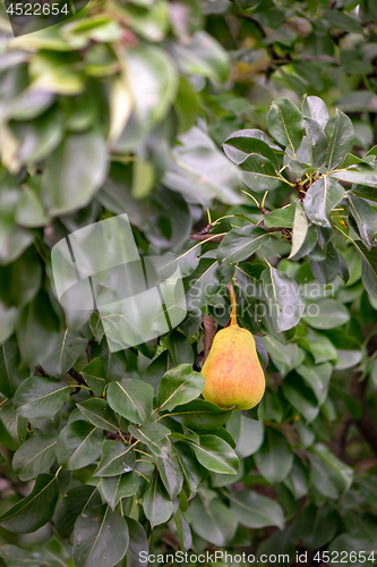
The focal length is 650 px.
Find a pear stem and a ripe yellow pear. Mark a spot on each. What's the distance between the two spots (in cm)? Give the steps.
Pear stem: pixel (233, 304), depth ≈ 64.8 cm
Ripe yellow pear: pixel (233, 367), depth ≈ 60.2 cm
Offset in the image plane ≈ 5.7 cm
Depth offset = 64.8 − 60.2 = 4.6 cm
Total distance = √(offset in the image plane² + depth offset²) = √(5.7² + 4.6²) = 7.3 cm
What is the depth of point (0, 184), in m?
0.43
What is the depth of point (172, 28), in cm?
41.2
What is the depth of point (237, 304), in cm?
65.9
